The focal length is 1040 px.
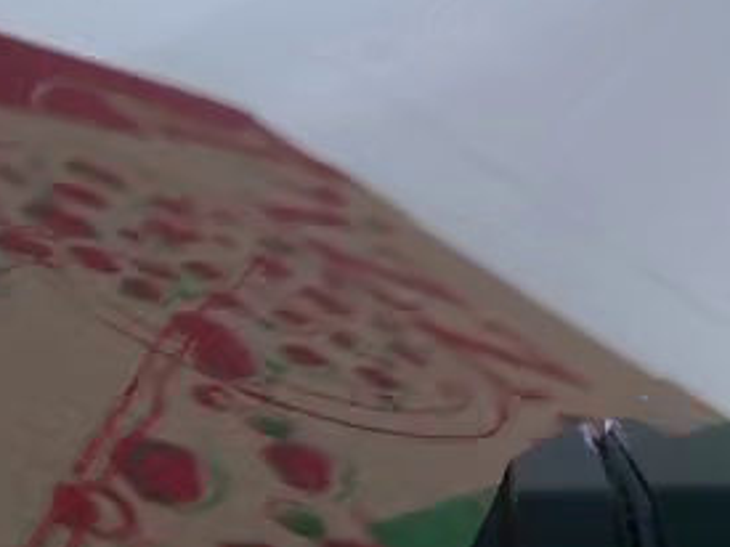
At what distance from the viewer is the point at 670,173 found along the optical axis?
363 mm

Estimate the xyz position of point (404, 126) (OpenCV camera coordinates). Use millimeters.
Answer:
(15, -53, 385)

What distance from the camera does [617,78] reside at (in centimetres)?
40.6

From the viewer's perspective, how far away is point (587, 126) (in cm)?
38.4

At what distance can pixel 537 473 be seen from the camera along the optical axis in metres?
0.079

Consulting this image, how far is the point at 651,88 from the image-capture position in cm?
40.0

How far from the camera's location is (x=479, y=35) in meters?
0.429

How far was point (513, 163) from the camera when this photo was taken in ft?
1.207

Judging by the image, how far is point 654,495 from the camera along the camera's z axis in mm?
73

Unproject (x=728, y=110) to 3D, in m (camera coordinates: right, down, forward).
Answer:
(0.139, -0.063, 0.388)

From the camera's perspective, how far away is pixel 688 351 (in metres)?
0.298

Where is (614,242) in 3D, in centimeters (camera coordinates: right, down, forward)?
(8.2, -1.0, 33.5)
